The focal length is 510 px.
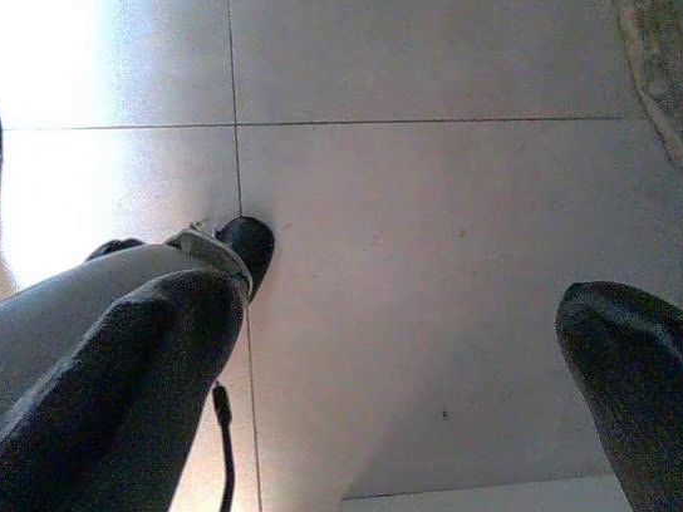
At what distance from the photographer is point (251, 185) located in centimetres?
60.2

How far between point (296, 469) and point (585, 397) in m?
0.626

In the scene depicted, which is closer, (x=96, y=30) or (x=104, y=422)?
(x=104, y=422)

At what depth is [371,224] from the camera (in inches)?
24.29

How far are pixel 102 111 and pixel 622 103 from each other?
2.050 ft

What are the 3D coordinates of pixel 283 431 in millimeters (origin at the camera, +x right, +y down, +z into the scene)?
(-74, 224, 648)

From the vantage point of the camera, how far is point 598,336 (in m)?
0.086

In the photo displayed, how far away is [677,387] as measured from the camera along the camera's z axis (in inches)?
2.64

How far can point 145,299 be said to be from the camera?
8.0 cm

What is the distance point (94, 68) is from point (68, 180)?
0.423 feet

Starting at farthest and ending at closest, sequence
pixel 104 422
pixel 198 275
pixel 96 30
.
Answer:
pixel 96 30 > pixel 198 275 > pixel 104 422

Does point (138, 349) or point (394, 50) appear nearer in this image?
point (138, 349)

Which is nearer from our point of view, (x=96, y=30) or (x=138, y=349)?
(x=138, y=349)

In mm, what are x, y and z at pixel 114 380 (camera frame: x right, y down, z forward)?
(-28, 16, 63)

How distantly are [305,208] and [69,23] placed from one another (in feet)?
1.079

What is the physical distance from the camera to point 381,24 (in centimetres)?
59.4

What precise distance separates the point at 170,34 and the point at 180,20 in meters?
0.019

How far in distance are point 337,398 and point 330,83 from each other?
1.269 feet

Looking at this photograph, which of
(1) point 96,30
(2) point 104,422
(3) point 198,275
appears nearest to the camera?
(2) point 104,422

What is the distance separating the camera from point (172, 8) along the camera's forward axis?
22.74 inches

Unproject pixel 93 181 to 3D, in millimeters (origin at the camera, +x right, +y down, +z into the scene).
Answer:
(-284, -85, 590)

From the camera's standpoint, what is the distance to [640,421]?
0.075 meters

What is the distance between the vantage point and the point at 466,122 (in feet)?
2.028
